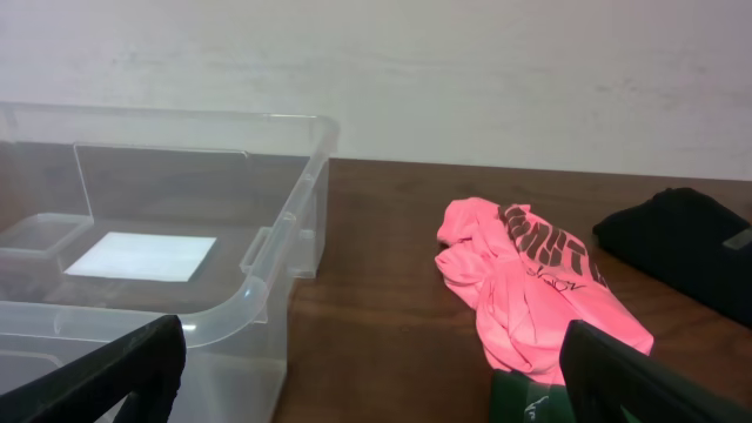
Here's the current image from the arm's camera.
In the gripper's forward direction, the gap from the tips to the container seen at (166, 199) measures 12.4 inches.
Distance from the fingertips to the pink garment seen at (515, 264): 10.4 inches.
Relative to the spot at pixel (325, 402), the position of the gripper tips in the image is higher.
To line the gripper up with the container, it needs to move 9.1 inches to the left.
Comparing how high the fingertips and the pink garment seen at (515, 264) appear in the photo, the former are lower.
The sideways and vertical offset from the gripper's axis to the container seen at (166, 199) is 9.1 inches to the left and 3.6 inches down.
